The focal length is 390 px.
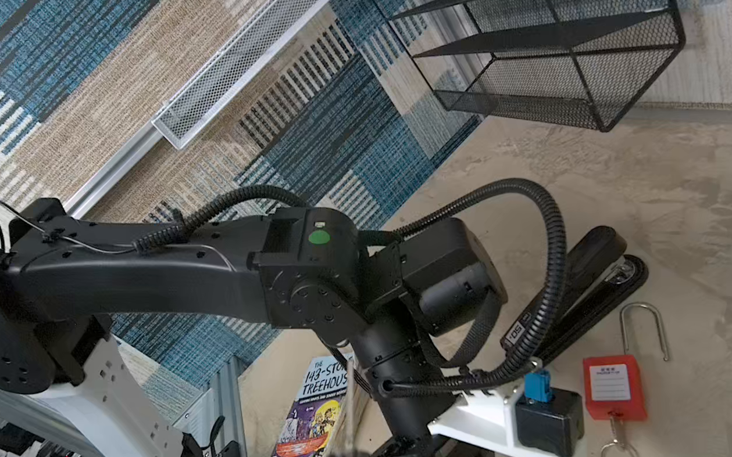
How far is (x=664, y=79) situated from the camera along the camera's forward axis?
52.7cm

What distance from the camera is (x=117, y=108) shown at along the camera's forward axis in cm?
62.3

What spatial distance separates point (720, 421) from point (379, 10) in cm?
71.4

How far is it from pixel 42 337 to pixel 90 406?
8.6cm

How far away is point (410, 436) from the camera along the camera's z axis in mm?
278

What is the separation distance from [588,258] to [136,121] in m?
0.67

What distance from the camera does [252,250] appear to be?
0.26 meters

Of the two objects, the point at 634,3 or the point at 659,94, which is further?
the point at 659,94

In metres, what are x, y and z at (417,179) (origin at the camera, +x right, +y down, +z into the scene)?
(0.108, -0.095, 0.861)

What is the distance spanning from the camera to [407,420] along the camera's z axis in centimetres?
27.8

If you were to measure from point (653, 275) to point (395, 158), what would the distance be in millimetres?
522

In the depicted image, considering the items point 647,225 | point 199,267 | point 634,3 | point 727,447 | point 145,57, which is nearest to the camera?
point 199,267

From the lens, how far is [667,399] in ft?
1.04

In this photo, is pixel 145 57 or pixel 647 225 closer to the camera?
pixel 647 225

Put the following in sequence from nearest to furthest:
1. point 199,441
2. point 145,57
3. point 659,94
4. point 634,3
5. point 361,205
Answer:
point 634,3 → point 659,94 → point 145,57 → point 199,441 → point 361,205

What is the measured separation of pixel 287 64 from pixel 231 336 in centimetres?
51.4

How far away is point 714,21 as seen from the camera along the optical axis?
1.457 feet

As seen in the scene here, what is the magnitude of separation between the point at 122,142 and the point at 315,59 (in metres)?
0.35

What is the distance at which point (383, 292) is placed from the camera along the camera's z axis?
27.5cm

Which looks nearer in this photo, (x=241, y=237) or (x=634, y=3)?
(x=241, y=237)

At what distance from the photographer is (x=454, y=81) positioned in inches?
32.85

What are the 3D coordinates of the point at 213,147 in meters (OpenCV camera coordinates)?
(-0.274, -0.132, 0.698)

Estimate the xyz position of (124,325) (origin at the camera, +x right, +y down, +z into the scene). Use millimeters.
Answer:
(-464, 175, 719)
